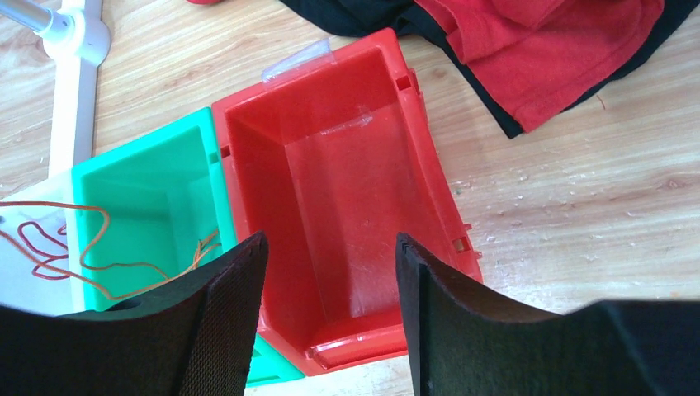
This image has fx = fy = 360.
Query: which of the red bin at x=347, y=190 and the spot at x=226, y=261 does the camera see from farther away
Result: red bin at x=347, y=190
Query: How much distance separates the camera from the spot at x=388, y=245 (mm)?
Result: 255
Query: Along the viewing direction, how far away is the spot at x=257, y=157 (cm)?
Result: 23.7
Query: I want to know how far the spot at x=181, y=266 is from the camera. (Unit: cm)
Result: 30.3
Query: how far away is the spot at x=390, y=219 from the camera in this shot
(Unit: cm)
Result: 25.7
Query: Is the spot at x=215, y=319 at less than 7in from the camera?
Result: Yes.
